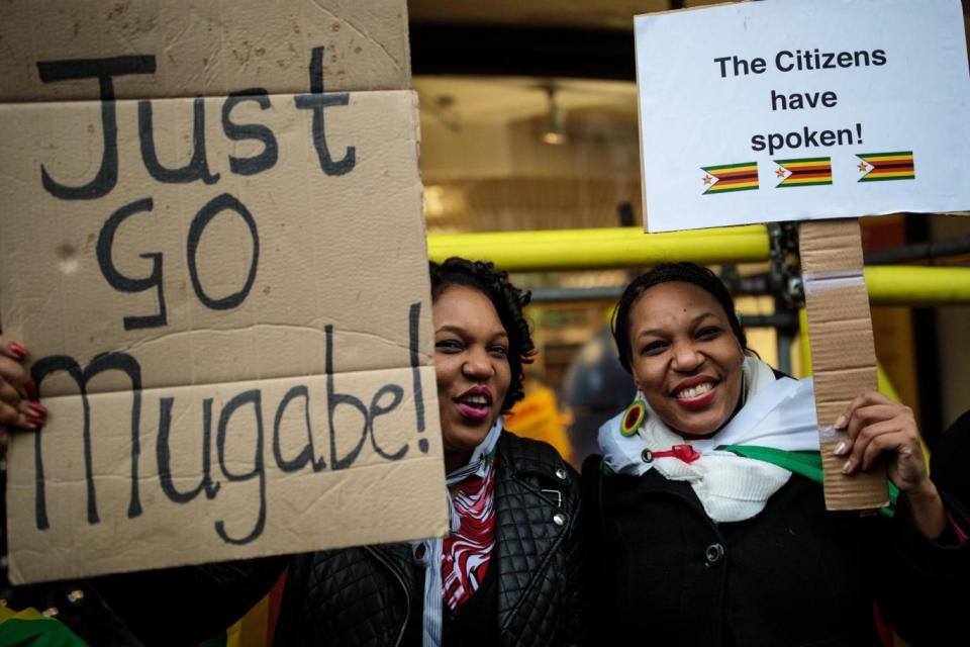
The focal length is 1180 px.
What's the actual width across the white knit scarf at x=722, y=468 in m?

0.3

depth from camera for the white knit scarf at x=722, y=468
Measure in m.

1.9

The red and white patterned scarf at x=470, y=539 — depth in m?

1.9

